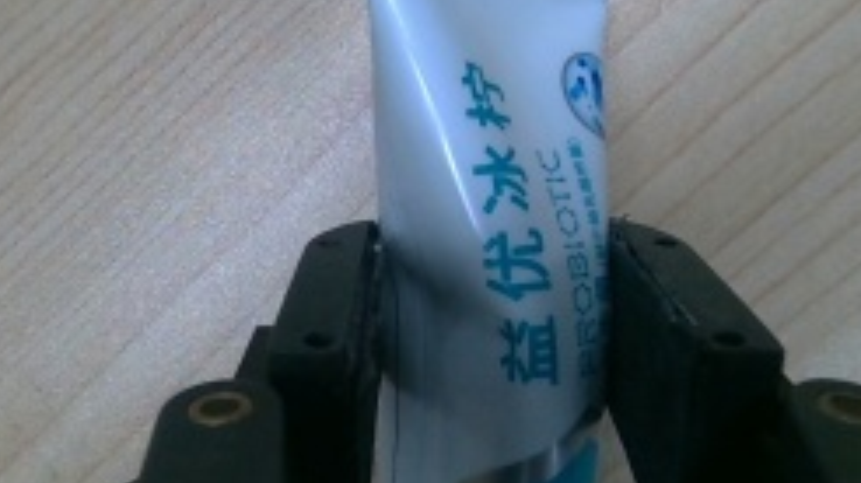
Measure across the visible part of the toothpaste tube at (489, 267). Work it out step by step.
Actual size ≈ 2.3 cm
Opposite edges: (390, 267), (603, 267)
Size in pixels = 603 − 390 = 213 px
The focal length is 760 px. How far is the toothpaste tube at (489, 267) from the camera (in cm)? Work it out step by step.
Distance from the camera = focal length × actual size / size in pixels = 760 × 2.3 / 213 = 8.2 cm
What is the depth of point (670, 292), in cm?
7.8
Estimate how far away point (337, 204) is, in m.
0.12
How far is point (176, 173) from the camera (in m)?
0.12
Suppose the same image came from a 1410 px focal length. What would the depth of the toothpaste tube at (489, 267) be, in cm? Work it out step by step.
Distance from the camera = focal length × actual size / size in pixels = 1410 × 2.3 / 213 = 15.2 cm
